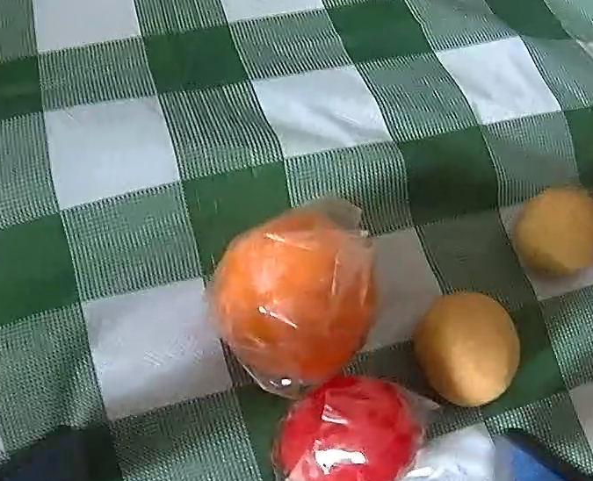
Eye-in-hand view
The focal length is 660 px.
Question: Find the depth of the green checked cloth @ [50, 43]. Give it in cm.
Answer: 18.4 centimeters

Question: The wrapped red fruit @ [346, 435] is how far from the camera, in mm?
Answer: 134 millimeters

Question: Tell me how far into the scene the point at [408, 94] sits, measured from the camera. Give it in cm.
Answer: 19.2 centimeters

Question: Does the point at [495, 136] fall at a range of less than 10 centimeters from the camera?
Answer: no

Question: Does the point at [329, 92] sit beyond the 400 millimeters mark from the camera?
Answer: no

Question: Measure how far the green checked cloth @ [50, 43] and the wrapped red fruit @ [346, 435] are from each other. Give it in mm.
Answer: 143 millimeters

